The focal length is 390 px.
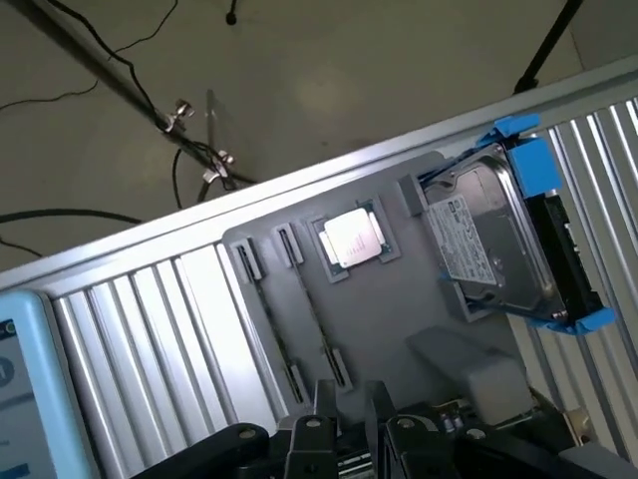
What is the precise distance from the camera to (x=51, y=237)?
116.5cm

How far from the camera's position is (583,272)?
196mm

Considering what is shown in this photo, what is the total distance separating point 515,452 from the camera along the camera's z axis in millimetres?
86

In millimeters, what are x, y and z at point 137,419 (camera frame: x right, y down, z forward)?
(-156, 151, 334)

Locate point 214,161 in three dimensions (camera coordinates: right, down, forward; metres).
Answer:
(-0.211, -0.169, 0.798)

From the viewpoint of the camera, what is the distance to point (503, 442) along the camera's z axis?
0.090 meters

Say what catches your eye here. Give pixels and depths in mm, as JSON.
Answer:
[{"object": "grey tray", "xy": [399, 318], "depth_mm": 341}, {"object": "processor chip", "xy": [352, 238], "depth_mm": 328}, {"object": "ribbed metal tabletop", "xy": [150, 360], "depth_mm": 338}, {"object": "ram", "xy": [314, 308], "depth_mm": 337}, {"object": "hard drive", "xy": [487, 240], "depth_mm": 237}]

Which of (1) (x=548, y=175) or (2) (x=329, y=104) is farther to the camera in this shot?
(2) (x=329, y=104)

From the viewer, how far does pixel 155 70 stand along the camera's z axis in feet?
3.964

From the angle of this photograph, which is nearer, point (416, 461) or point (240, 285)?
point (416, 461)

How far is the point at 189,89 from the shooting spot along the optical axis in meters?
1.209

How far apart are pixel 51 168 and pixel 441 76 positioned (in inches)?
48.83

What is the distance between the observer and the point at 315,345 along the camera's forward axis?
0.336 m

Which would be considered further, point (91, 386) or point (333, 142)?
point (333, 142)

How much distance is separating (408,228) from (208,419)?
0.240 meters

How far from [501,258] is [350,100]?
109.4 centimetres

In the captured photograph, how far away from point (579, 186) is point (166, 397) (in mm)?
417

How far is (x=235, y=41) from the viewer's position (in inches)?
48.23
